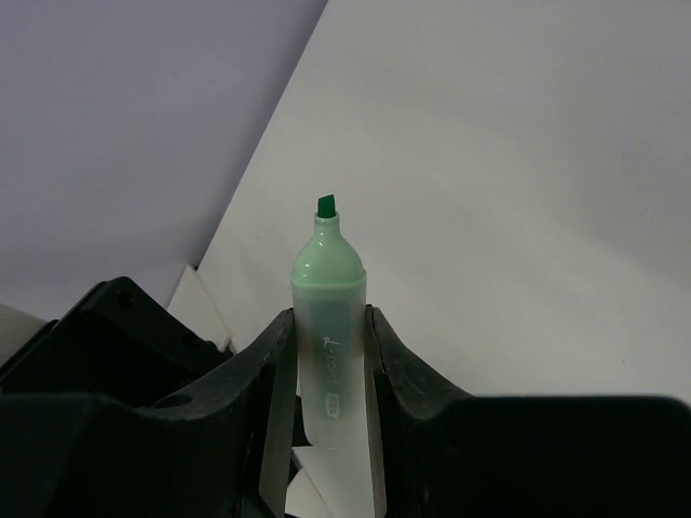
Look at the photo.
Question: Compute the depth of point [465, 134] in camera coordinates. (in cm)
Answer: Approximately 37.6 cm.

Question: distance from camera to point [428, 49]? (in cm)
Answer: Approximately 42.4 cm.

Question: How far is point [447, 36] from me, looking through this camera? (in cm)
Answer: Maybe 40.9 cm.

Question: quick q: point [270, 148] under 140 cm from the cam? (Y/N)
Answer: Y

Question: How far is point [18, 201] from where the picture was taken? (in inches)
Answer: Roughly 20.3 in.

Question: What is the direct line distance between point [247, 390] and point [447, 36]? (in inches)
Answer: Estimated: 16.8 in.

